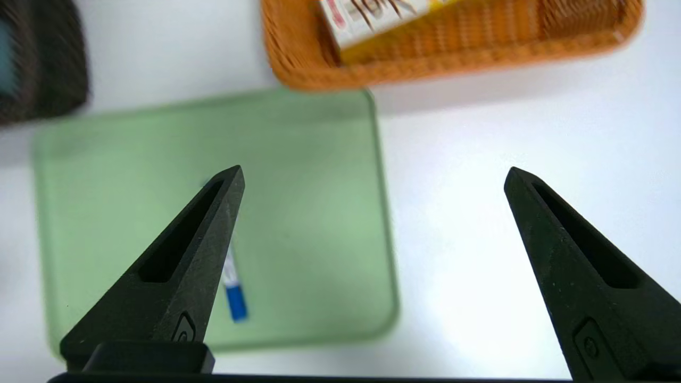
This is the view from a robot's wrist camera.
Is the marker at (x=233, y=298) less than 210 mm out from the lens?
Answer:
no
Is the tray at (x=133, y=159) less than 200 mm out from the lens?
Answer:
no
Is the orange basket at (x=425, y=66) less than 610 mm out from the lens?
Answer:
yes
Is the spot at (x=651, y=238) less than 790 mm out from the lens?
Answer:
yes
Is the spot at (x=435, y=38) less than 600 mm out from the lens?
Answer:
yes
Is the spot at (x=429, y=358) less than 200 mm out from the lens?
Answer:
no
